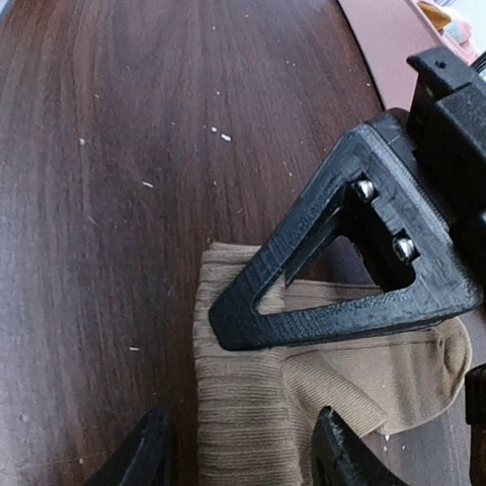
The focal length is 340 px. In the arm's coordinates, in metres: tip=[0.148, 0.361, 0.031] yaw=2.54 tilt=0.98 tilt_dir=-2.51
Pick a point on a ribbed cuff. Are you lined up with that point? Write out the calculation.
Ribbed cuff: at (245, 405)
Where the gripper would land, going straight down: (238, 424)
Offset right in the image: about 0.002 m
Offset up in the image: about 0.006 m
Image right, in the arm's axes = (cos(yaw), sin(yaw)) = (cos(2.54), sin(2.54)) = (-0.824, 0.566)
Image up, in the arm's axes = (-sin(yaw), cos(yaw)) = (-0.566, -0.824)
Move = offset right * image right + offset up * image up = 0.002 * (-0.824, 0.566) + 0.006 * (-0.566, -0.824) = (-0.005, -0.004) m
Target = tip + move = (0.148, 0.361) + (-0.005, -0.004) = (0.143, 0.357) m
Length of the move = sqrt((-0.005)^2 + (-0.004)^2) = 0.006 m
Lined up (within 0.02 m)? 0.006 < 0.02, so yes
